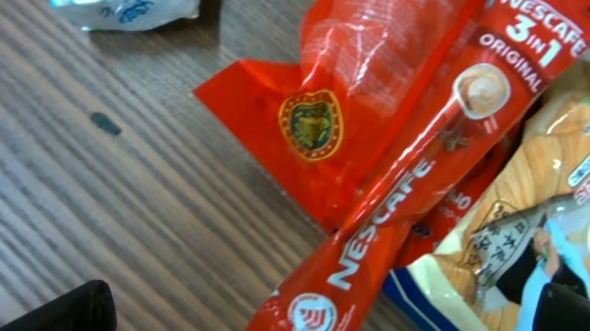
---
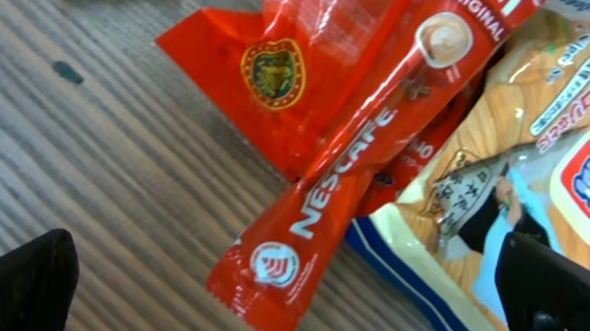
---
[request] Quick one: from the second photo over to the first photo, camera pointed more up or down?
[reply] Up
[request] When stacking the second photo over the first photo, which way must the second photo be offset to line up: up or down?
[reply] Down
